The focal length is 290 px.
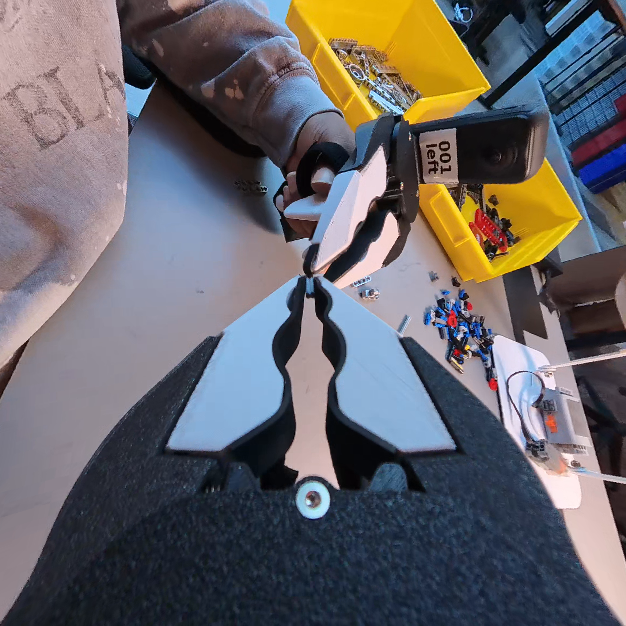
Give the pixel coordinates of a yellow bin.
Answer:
(451, 63)

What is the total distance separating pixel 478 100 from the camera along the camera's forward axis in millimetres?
2808

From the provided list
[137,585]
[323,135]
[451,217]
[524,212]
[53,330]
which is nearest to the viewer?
[137,585]

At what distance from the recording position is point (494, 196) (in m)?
0.597

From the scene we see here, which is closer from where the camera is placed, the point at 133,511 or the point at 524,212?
the point at 133,511

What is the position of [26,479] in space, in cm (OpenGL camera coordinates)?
(-16.1, -9.4, -16.7)

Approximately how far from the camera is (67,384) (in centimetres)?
18.9

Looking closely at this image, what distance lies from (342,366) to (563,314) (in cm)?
290.3

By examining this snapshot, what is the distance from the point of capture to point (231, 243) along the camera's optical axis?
28.0 cm

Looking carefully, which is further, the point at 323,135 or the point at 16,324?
the point at 323,135

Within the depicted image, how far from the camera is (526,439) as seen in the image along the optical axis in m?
0.391

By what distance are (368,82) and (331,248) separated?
1.600 ft

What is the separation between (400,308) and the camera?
369mm

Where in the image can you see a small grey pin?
(309,286)

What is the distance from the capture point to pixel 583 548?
0.399m

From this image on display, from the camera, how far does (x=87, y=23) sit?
0.522 feet

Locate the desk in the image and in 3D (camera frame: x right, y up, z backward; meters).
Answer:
[159, 302], at (-0.120, 0.009, -0.231)

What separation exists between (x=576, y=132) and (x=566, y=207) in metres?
5.382

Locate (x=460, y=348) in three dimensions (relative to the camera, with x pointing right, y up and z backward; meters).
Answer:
(0.196, -0.046, -0.389)
